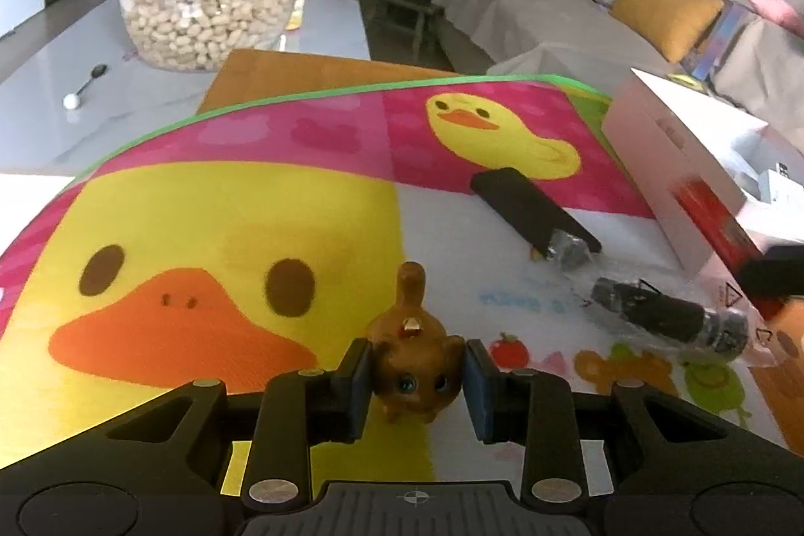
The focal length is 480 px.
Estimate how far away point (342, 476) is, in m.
0.14
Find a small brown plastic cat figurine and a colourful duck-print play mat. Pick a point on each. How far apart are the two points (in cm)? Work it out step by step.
Small brown plastic cat figurine: pixel (410, 352), depth ≈ 13.4 cm
Colourful duck-print play mat: pixel (189, 224), depth ≈ 20.9 cm
Difference across the image ≈ 11.2 cm
Depth difference = 20.9 − 13.4 = 7.5 cm
Distance = √(difference across the image² + depth difference²) = √(11.2² + 7.5²) = 13.5 cm
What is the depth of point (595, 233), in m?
0.28
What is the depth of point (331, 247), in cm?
22.0
